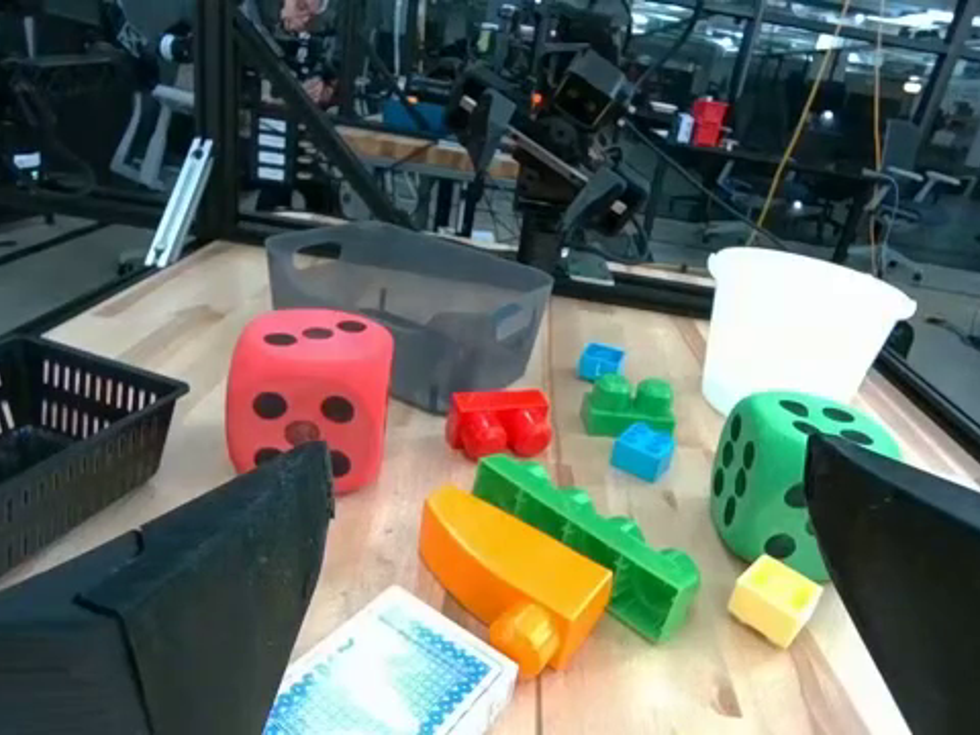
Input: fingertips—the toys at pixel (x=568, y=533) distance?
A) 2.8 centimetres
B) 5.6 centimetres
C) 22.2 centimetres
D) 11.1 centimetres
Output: C
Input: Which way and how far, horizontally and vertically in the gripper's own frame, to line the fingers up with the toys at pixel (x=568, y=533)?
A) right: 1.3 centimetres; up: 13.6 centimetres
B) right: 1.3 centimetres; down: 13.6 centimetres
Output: B
